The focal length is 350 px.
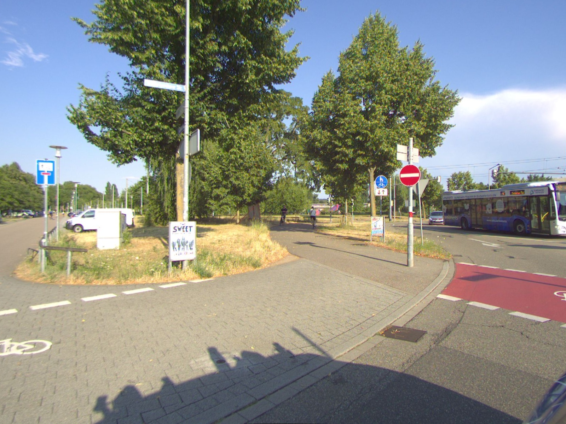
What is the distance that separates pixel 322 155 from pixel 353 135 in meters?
2.22

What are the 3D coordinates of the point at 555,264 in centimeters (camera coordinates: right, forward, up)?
(762, 979, -141)

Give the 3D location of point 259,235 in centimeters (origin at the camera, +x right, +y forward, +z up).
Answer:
(-111, 1666, -107)

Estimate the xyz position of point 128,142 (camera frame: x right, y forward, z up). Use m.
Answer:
(-4.69, 10.64, 2.02)

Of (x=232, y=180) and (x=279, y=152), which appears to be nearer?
(x=232, y=180)

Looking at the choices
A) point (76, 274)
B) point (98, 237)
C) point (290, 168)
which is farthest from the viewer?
point (290, 168)

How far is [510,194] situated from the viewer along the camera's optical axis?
21348 millimetres

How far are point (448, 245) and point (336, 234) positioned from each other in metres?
6.74

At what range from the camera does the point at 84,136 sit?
10842 mm

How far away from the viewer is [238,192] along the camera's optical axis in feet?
97.2

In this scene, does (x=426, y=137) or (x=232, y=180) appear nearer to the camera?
(x=426, y=137)

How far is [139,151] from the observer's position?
36.4ft

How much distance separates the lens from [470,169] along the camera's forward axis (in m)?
66.7

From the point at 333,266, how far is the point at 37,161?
26.9 ft

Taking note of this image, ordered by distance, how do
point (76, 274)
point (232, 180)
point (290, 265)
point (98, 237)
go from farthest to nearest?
point (232, 180)
point (98, 237)
point (290, 265)
point (76, 274)

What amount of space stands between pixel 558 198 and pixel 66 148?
1001 inches

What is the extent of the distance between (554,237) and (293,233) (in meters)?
13.9

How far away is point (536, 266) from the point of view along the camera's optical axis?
9549 mm

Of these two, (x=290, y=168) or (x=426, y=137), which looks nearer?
(x=426, y=137)

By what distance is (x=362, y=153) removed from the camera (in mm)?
17665

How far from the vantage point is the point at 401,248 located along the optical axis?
44.0ft

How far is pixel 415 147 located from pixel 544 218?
8.84m

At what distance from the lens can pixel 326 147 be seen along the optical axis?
716 inches
